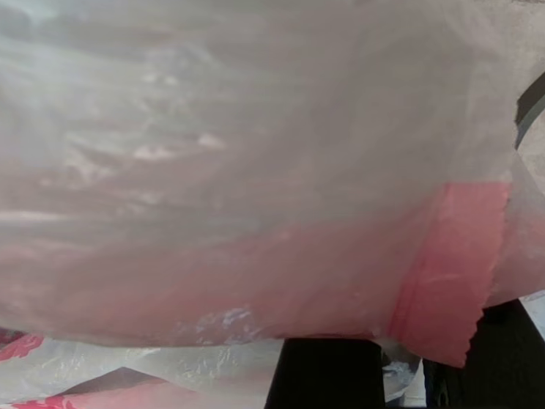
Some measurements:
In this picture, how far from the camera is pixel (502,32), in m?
It's 0.306 m away.

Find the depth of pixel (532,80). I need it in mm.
That's 323 mm.

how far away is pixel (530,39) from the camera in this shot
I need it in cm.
It's 30.4 cm away.

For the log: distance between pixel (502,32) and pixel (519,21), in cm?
approx 1.3 cm

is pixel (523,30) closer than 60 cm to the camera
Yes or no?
yes

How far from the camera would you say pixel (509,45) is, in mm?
The depth is 311 mm.

